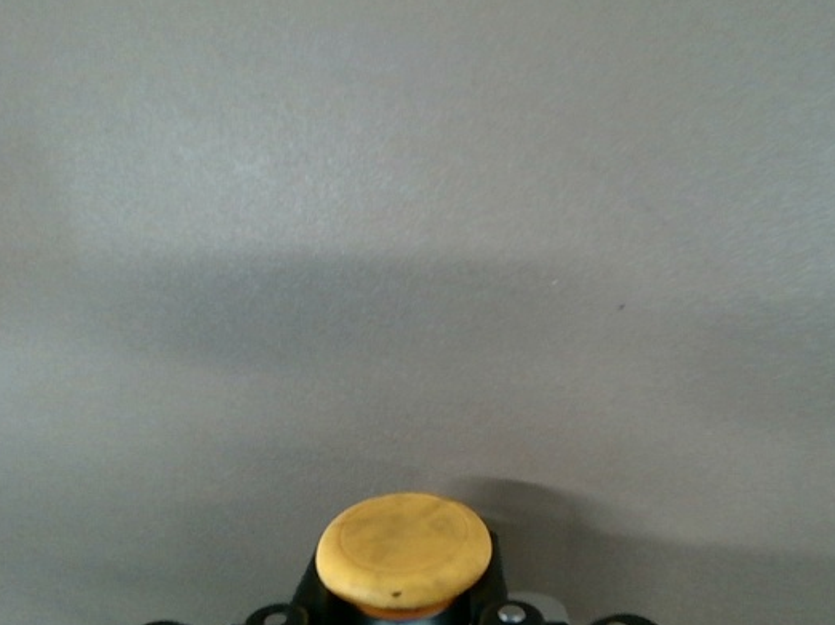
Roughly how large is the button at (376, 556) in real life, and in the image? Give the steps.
Actual span ≈ 3.9 cm
Edges: (315, 556), (490, 556)
Span in the image = 490 − 315 = 175 px
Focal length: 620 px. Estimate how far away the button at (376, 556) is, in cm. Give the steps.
Depth = focal length × actual span ÷ span in the image = 620 × 3.9 ÷ 175 = 13.8 cm
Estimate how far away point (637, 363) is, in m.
0.16
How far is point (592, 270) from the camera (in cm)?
16.3
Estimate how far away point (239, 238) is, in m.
0.19
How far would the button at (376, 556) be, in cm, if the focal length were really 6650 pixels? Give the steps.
Depth = focal length × actual span ÷ span in the image = 6650 × 3.9 ÷ 175 = 148.2 cm
